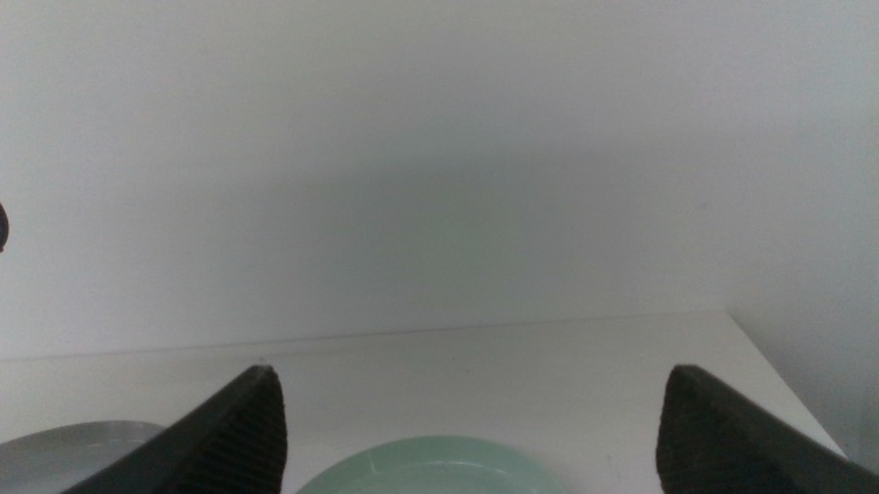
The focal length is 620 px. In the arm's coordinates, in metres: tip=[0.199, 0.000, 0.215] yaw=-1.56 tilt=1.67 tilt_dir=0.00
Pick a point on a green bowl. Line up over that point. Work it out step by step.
Green bowl: at (411, 465)
Going straight down, the gripper lands: below the image
Gap right in the image ≈ -0.052 m
Gap up in the image ≈ 0.282 m
Image right, in the arm's axes = (cos(yaw), sin(yaw)) = (cos(-1.56), sin(-1.56)) = (0.011, -1.000)
Image up, in the arm's axes = (-sin(yaw), cos(yaw)) = (1.000, 0.011)
Move = gap right · image right + gap up · image up = -0.052 · (0.011, -1.000) + 0.282 · (1.000, 0.011) = (0.281, 0.055) m
Goal = tip + move = (0.199, 0.000) + (0.281, 0.055) = (0.480, 0.055) m
Distance to move = √(0.281² + 0.055²) = 0.286 m
Lined up to begin with (within 0.02 m)? 0.286 ≥ 0.02, so no
